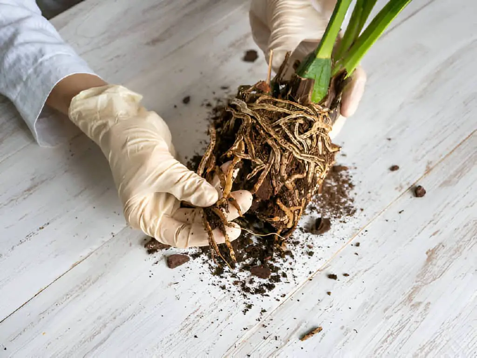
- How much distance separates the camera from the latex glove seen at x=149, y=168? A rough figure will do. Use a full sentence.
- The latex glove seen at x=149, y=168 appears at a camera distance of 56cm.
